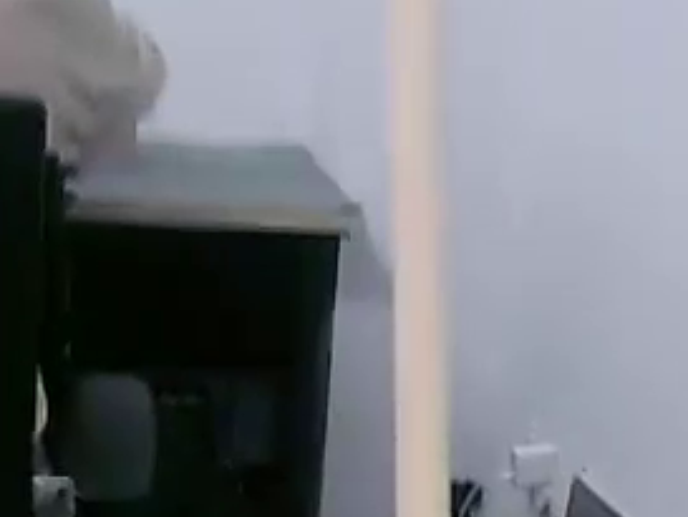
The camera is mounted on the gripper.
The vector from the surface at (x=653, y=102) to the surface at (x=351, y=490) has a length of 79 cm.
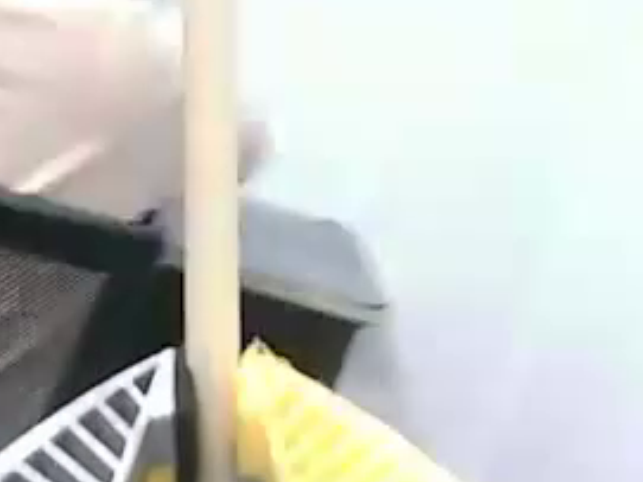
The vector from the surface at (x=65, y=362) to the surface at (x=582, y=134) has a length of 97 cm.
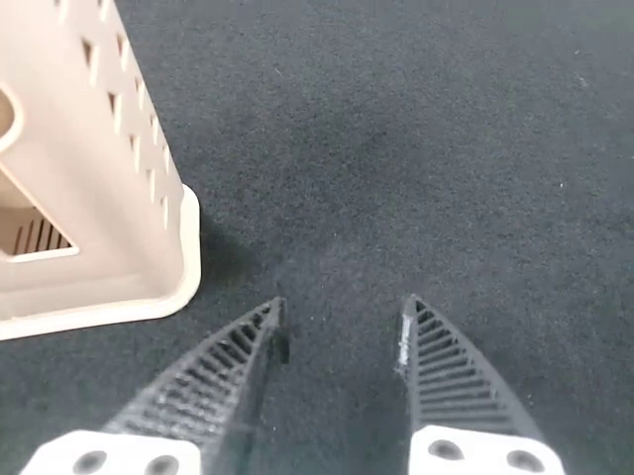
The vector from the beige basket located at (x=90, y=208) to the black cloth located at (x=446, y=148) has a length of 16 cm.
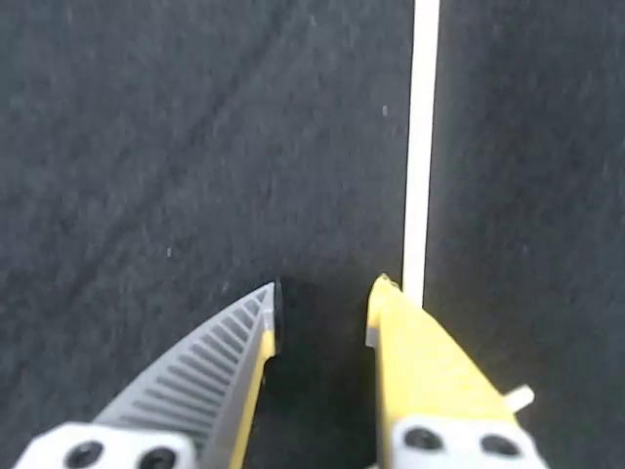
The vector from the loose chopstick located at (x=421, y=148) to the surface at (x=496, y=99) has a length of 3 cm.
